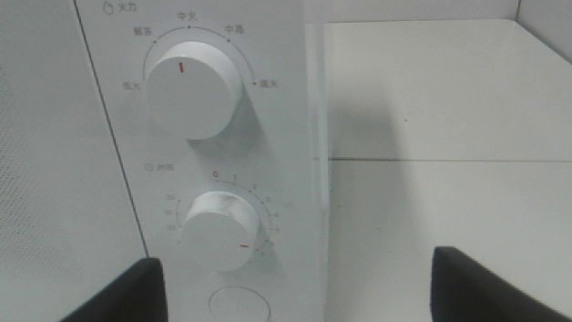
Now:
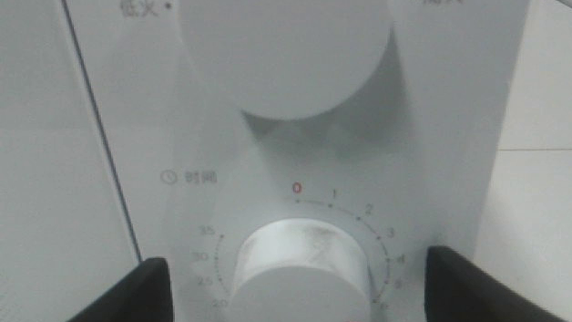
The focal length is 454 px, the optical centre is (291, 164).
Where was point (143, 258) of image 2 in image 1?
[137, 213]
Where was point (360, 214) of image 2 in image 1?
[250, 189]
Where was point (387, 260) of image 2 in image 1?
[269, 215]
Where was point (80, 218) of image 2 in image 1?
[104, 189]
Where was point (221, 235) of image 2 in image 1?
[178, 200]
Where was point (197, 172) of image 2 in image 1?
[163, 165]
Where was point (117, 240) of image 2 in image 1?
[124, 202]
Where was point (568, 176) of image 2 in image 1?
[485, 181]
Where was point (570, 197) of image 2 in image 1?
[480, 197]
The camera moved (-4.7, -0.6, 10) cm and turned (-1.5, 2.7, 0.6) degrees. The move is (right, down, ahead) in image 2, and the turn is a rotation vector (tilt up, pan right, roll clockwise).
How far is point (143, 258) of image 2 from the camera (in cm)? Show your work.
In image 1: (137, 213)
Lens distortion: small
Without the rotation = (137, 213) rotated by (1.5, -2.7, -0.6) degrees = (114, 203)
Disparity in y = 203 - 258 = -55 px
Pixels from centre = 203 - 164 = 39 px
Depth = (focal length * move down - pixels from centre * move ahead) / disparity = (454 * (-0.6) - 39 * 10) / (-55) = (-272.4 - 390) / (-55) = -662.4 / (-55) = 12.0 cm
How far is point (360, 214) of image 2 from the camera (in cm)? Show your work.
In image 1: (250, 189)
Lens distortion: small
Without the rotation = (250, 189) rotated by (1.5, -2.7, -0.6) degrees = (229, 178)
Disparity in x = 229 - 360 = -131 px
Pixels from centre = 229 - 291 = -62 px
Depth = (focal length * move right - pixels from centre * move ahead) / disparity = (454 * (-4.7) - (-62) * 10) / (-131) = (-2133.8 - (-620)) / (-131) = -1513.8 / (-131) = 11.6 cm
